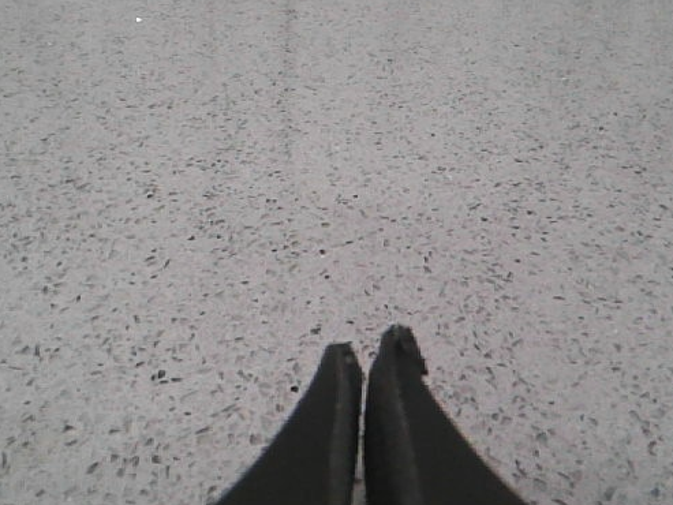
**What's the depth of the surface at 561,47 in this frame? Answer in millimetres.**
~339 mm

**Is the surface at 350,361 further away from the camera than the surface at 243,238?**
no

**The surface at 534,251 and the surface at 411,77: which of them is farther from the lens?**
the surface at 411,77

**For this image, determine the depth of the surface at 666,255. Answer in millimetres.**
~209 mm

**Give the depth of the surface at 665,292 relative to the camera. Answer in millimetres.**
~195 mm

